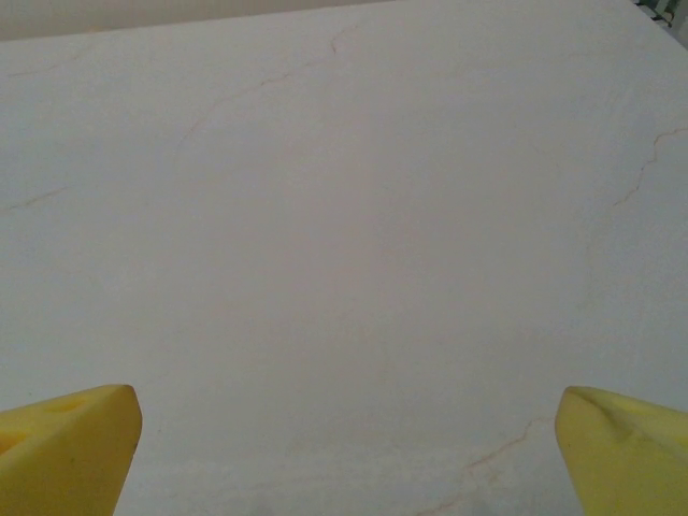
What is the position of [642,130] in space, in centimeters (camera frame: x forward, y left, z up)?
(24.0, -17.2, 7.3)

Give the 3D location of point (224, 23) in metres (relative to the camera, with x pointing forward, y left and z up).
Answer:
(0.369, 0.104, 0.207)

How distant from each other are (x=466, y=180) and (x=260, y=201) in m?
0.11

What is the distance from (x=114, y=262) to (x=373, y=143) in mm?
154

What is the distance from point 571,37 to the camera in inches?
12.22

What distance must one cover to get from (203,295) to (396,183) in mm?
114

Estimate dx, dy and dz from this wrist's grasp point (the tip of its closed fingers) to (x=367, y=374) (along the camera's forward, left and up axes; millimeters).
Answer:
(69, -8, -11)

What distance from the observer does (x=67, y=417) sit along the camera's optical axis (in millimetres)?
75

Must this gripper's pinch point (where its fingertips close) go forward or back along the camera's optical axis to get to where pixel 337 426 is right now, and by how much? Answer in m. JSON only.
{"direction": "forward", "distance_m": 0.058}

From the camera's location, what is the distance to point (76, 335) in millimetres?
183

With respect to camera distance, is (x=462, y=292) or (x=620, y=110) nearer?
(x=462, y=292)

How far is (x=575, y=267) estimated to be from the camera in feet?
0.61

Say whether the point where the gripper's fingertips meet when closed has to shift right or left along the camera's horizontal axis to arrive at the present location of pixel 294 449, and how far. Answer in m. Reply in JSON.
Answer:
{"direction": "left", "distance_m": 0.018}

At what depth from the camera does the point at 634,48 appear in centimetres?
29.3

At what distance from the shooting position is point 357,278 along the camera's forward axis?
0.627ft

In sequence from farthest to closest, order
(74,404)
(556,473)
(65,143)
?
(65,143), (556,473), (74,404)

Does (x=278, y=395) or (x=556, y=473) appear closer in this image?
(x=556, y=473)

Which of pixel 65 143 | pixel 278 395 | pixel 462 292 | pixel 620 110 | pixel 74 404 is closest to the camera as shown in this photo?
pixel 74 404

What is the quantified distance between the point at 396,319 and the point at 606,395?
97 mm

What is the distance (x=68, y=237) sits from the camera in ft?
0.72

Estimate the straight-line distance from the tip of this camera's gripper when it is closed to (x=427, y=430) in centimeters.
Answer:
6.8

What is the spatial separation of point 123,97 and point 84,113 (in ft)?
0.09

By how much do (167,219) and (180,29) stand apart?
0.24m

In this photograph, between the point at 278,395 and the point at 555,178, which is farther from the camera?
the point at 555,178

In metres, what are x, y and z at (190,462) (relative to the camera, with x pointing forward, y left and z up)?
(0.148, 0.053, -0.072)

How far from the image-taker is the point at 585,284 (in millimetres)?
180

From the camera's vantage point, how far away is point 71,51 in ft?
1.17
